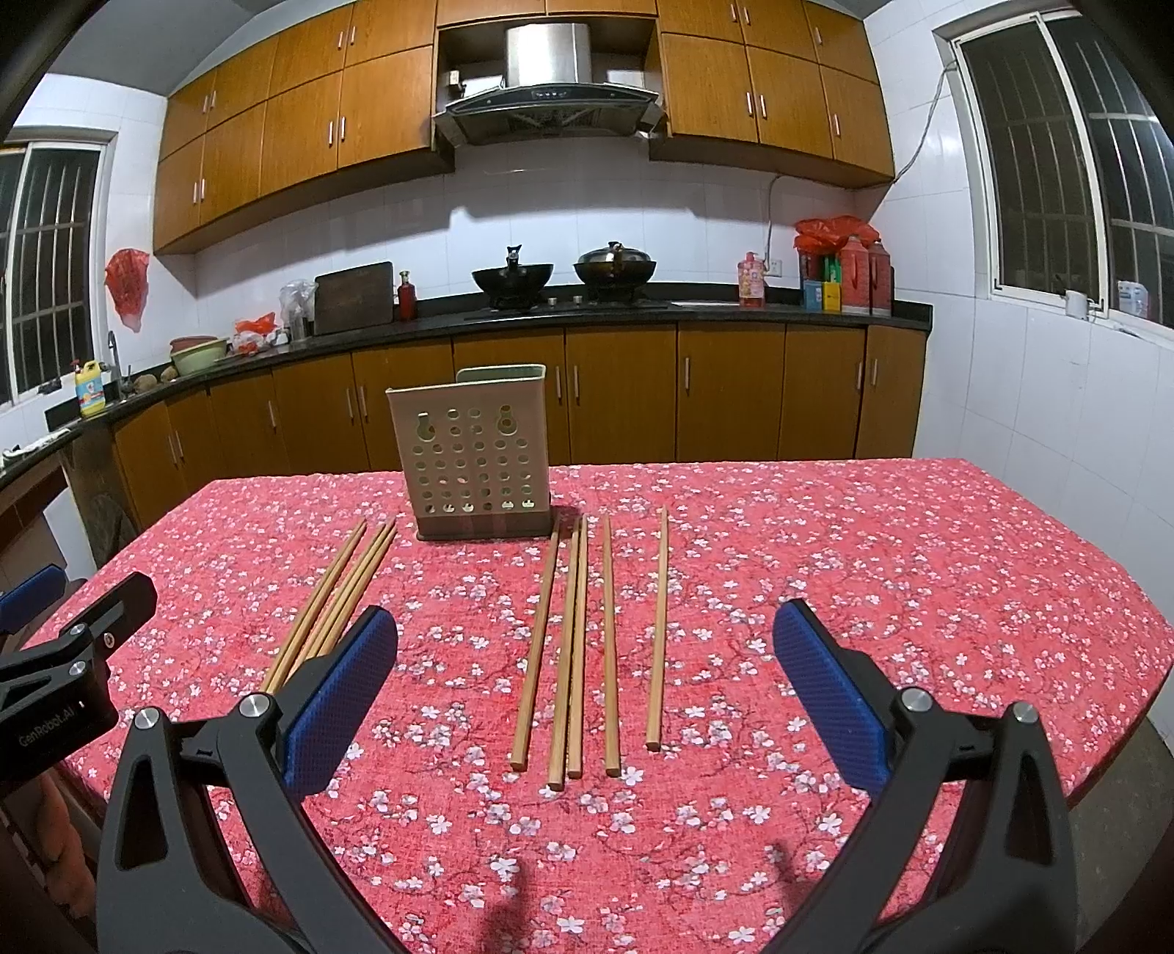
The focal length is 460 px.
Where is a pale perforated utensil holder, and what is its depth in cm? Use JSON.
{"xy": [470, 439], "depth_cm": 36.9}
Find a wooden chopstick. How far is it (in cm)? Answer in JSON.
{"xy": [519, 753], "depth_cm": 20.0}
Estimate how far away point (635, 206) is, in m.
1.783
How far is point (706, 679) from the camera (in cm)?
24.3
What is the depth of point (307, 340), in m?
1.723
